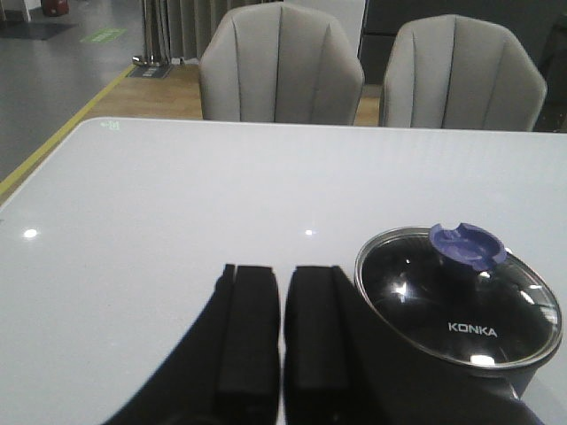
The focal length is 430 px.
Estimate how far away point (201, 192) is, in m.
0.665
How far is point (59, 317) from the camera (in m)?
0.442
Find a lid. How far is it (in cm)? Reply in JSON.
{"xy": [455, 294], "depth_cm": 35.5}
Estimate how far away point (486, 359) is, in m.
0.317
